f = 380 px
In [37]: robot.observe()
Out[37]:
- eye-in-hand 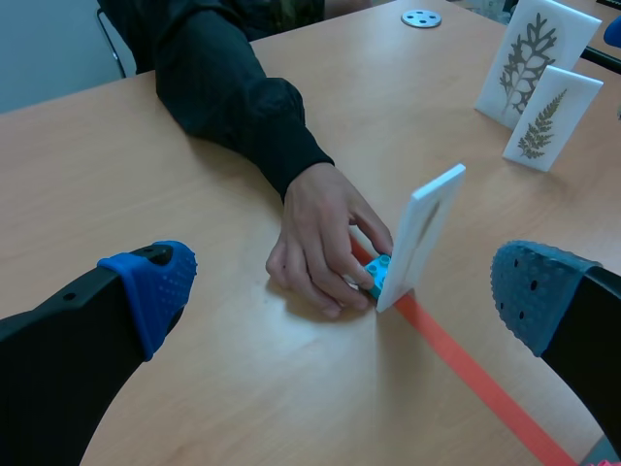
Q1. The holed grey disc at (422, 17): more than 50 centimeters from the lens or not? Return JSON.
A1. {"answer": true}

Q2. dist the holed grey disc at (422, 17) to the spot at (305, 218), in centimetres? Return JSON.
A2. {"answer_cm": 61.3}

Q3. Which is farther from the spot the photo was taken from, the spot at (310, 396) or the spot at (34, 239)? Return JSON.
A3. {"answer": "spot at (34, 239)"}

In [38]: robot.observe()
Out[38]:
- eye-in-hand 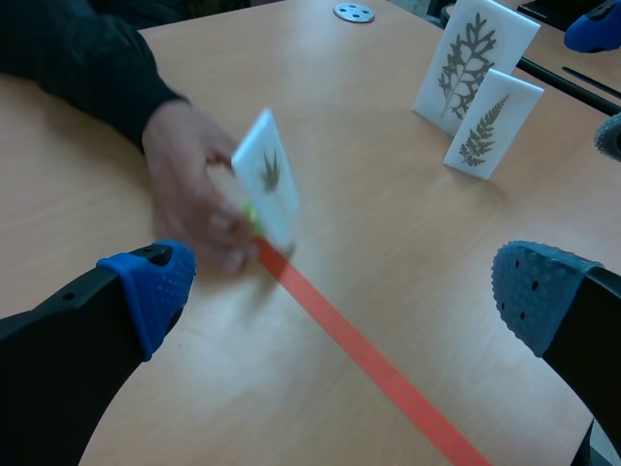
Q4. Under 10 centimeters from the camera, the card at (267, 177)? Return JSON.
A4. {"answer": false}

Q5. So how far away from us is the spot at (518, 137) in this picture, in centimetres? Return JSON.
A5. {"answer_cm": 51.3}

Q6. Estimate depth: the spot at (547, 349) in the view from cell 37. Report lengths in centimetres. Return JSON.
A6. {"answer_cm": 9.2}

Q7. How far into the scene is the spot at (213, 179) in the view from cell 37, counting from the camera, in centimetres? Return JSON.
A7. {"answer_cm": 43.0}

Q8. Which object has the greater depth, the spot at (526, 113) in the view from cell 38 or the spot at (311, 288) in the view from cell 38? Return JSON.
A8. {"answer": "spot at (526, 113) in the view from cell 38"}

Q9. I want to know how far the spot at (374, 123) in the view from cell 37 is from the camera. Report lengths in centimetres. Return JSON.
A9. {"answer_cm": 50.8}

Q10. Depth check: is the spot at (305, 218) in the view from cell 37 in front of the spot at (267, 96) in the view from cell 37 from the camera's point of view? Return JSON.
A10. {"answer": true}

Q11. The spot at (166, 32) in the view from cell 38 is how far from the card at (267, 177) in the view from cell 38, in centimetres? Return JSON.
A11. {"answer_cm": 42.5}

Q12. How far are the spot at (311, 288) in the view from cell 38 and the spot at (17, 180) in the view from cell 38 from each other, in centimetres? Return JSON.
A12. {"answer_cm": 28.5}

